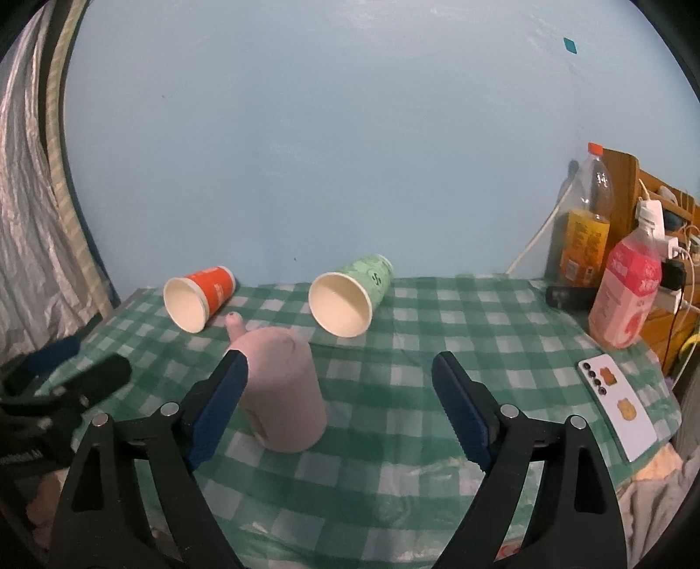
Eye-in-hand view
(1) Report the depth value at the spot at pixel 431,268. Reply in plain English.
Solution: From where the picture was taken, the spot at pixel 431,268 is about 43.4 cm away.
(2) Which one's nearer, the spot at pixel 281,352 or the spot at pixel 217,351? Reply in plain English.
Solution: Comparing the spot at pixel 281,352 and the spot at pixel 217,351, the smaller distance from the camera belongs to the spot at pixel 281,352.
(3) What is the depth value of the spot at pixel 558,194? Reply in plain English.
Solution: The camera is separated from the spot at pixel 558,194 by 33.3 cm.
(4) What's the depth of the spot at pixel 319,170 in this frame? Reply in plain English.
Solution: The z-distance from the camera to the spot at pixel 319,170 is 37.7 cm.
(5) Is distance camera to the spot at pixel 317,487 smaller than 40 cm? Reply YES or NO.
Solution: YES
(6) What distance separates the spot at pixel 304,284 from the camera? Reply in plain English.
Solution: The camera sees the spot at pixel 304,284 at a depth of 46.6 cm.
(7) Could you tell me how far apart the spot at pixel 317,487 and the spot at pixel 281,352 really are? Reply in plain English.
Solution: Measured point to point, the spot at pixel 317,487 and the spot at pixel 281,352 are 11.6 cm apart.
